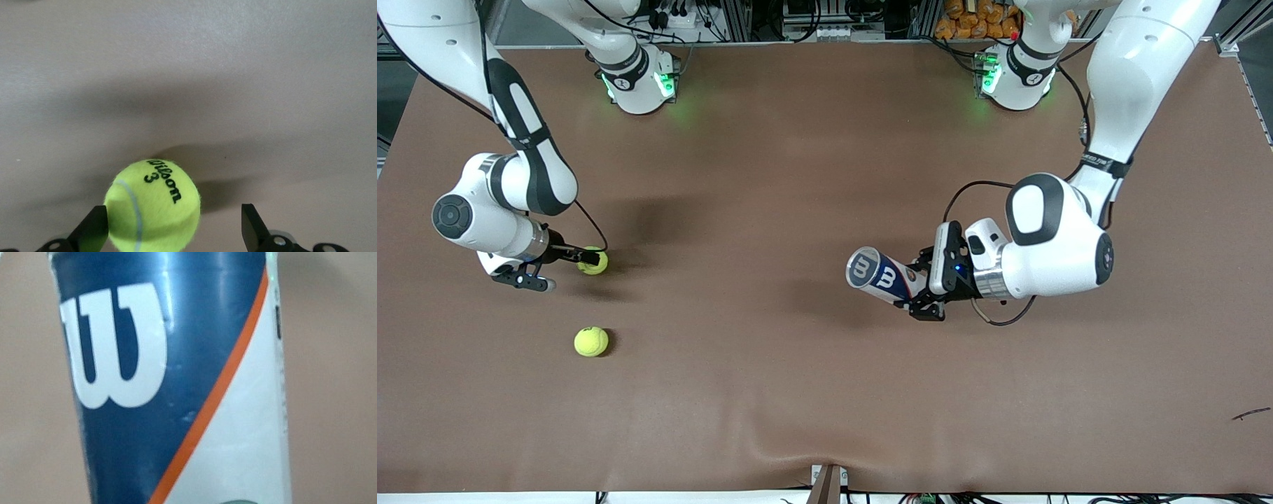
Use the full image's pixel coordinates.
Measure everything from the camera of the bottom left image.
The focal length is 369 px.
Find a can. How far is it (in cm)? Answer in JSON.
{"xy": [180, 428], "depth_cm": 9.9}
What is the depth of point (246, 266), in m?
0.099
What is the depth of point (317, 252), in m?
0.710
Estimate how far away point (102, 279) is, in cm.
9.4
